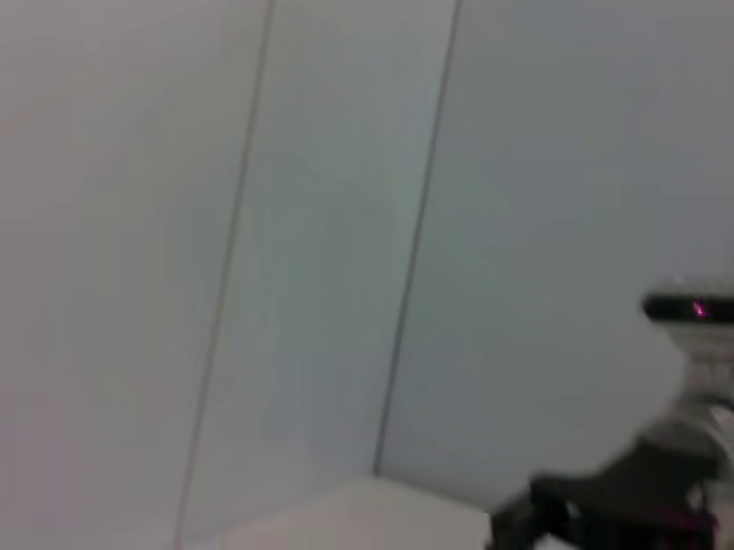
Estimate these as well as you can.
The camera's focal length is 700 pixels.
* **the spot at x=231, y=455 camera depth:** 66.9 centimeters
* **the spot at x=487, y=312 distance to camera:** 90.8 centimeters
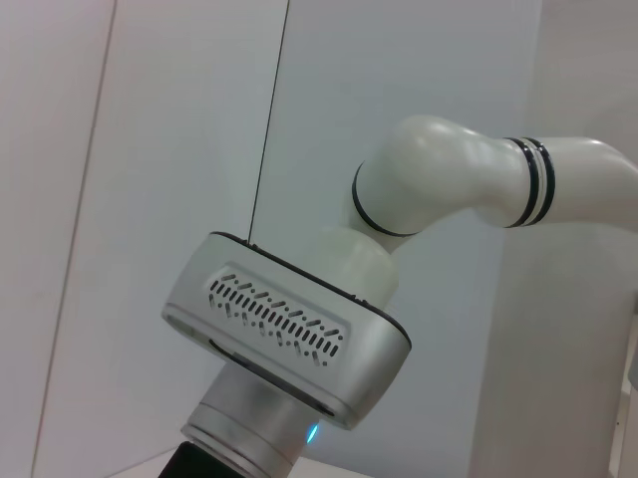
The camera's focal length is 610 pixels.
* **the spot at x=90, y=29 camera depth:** 57.2 centimeters
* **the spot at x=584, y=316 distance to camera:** 146.0 centimeters
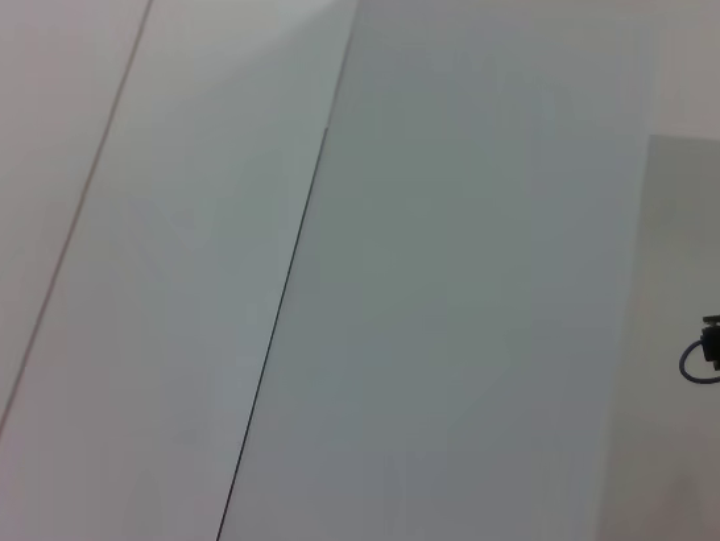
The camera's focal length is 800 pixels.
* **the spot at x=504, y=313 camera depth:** 87.5 centimeters
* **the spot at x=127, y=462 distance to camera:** 66.4 centimeters
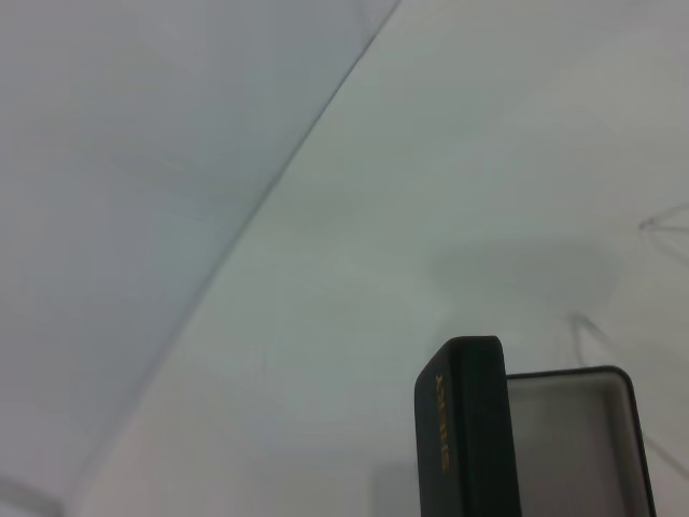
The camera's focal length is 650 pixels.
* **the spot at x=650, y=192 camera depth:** 40.3 centimeters
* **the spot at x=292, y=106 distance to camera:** 45.8 centimeters
